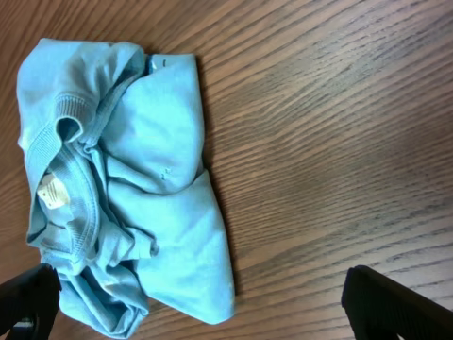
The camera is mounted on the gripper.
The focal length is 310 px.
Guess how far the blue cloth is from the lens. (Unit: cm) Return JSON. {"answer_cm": 22.9}
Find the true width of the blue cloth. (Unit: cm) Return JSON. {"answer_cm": 13.4}
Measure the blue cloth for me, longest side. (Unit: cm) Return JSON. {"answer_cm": 23.2}
